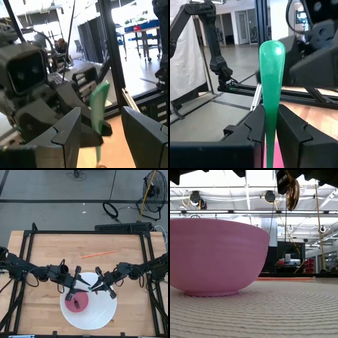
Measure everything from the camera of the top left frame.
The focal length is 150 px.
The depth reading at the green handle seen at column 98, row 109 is 11 cm.
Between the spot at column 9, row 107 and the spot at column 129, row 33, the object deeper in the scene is the spot at column 129, row 33.
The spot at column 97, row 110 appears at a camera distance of 11 cm.
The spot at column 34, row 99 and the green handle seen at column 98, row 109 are 10 cm apart.
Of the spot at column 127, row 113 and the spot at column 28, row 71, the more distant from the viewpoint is the spot at column 28, row 71.
